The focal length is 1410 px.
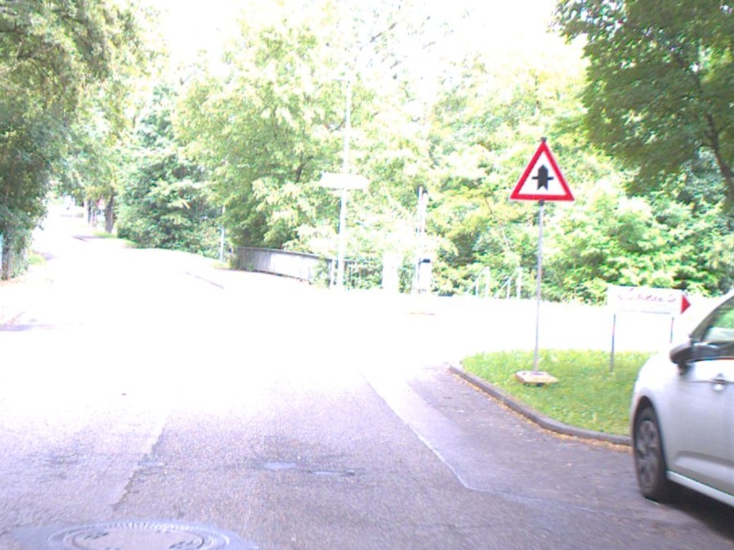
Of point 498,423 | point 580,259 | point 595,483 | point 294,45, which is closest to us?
point 595,483

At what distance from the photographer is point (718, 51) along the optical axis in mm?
24033

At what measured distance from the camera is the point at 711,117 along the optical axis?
21.4m

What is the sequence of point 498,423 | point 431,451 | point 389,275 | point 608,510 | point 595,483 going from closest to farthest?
point 608,510, point 595,483, point 431,451, point 498,423, point 389,275

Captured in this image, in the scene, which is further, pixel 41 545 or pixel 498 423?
pixel 498 423

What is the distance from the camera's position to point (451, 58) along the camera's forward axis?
71.5 m

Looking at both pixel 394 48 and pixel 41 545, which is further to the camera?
pixel 394 48

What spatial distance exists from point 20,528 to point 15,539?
356mm

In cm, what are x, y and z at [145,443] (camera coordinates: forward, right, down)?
(1116, -176, 127)

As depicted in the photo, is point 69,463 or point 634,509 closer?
point 634,509

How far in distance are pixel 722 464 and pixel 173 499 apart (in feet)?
10.8

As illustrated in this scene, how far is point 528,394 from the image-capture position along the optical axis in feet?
51.3

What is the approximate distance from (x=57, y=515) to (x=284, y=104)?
48634mm

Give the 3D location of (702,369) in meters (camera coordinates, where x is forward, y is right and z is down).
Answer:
(8.60, 2.02, 0.55)

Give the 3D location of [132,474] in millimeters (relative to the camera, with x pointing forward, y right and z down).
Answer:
(9619, -1601, 1301)

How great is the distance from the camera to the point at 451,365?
67.7 ft

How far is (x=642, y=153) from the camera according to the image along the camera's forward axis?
2234 cm

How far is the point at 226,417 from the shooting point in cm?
1325

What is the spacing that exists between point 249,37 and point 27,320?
3506 centimetres

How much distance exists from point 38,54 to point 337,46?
107 ft

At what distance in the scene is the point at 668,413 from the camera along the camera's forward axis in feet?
29.5

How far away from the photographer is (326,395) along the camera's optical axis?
1595 centimetres

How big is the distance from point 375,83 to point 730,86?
3927cm
